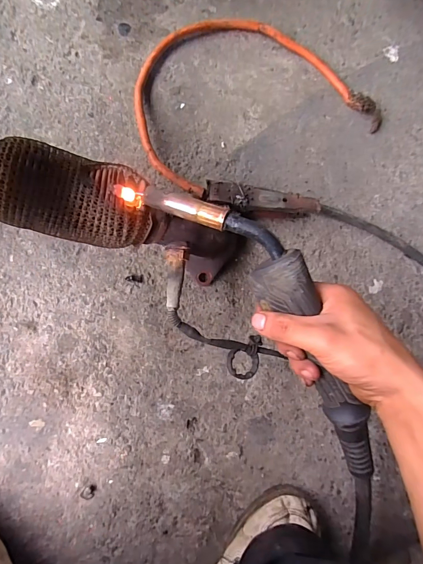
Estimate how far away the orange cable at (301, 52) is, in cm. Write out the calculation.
Opposite edges: (156, 170), (362, 93)
Actual size ≈ 28.7 cm
Size in the image = √((362 − 156)² + (170 − 93)²) = 220 px
Focal length ≈ 350 px
Depth = focal length × actual size ÷ size in the image = 350 × 28.7 ÷ 220 = 45.7 cm
